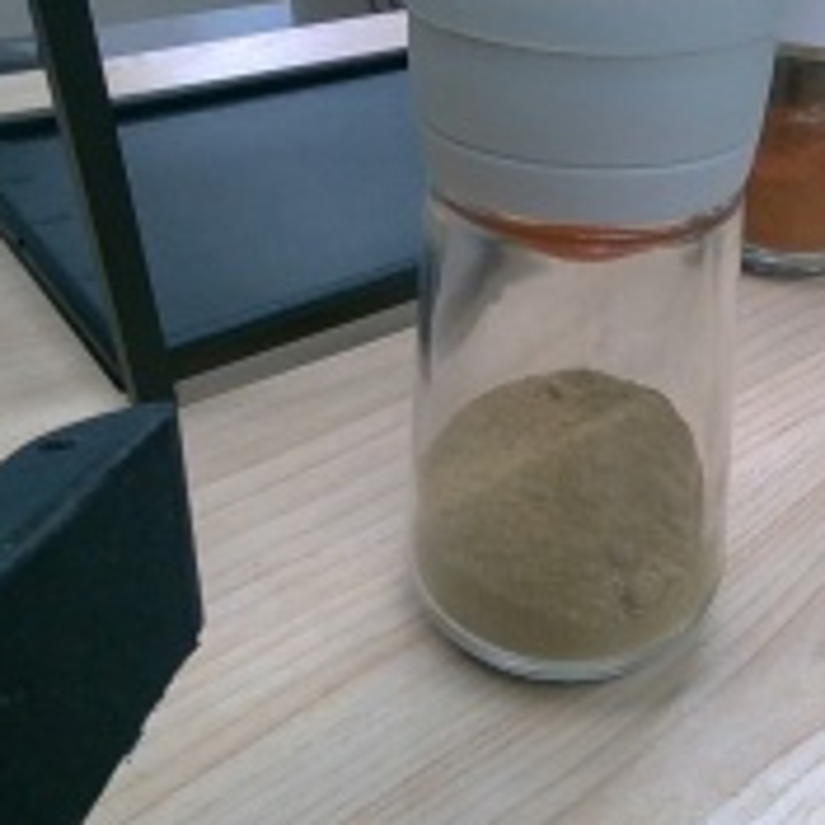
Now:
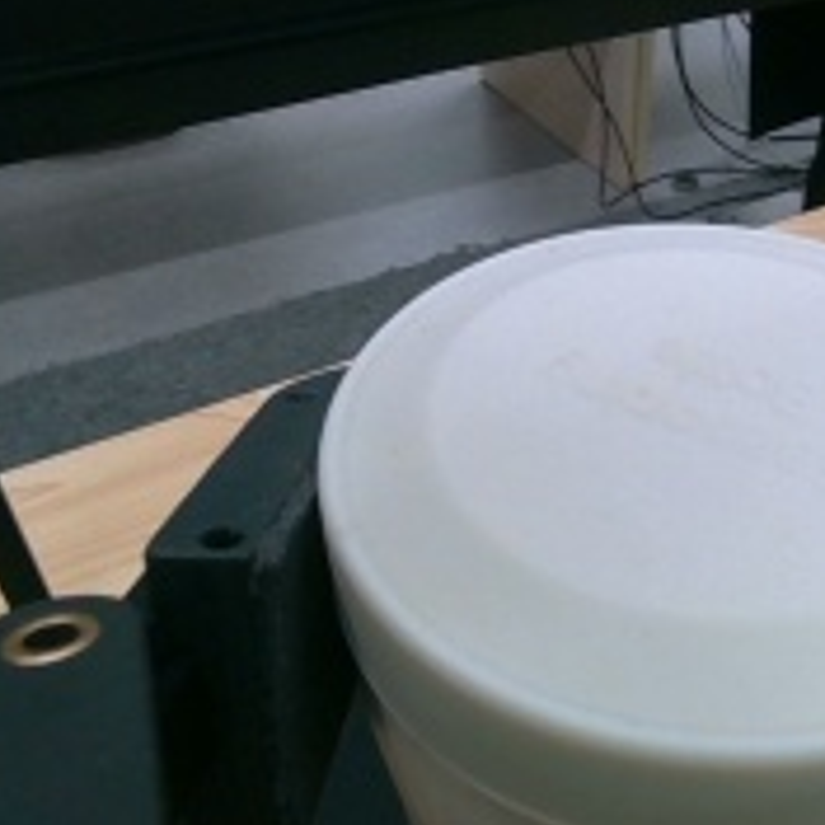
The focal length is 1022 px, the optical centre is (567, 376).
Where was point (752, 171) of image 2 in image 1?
hidden
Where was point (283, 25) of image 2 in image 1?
out of view
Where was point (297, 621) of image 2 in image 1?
on the gripper
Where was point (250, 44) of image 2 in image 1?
out of view
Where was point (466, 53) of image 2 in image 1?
out of view
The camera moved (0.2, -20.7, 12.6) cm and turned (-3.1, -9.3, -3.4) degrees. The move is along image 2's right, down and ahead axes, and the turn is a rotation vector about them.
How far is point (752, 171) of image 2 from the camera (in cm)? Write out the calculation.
Same point in image 1: hidden, so can't triangulate
Depth by eye ≈ 206.0 cm
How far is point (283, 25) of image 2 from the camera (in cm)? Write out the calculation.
Same point in image 1: out of view, so can't triangulate
Depth by eye ≈ 18.8 cm
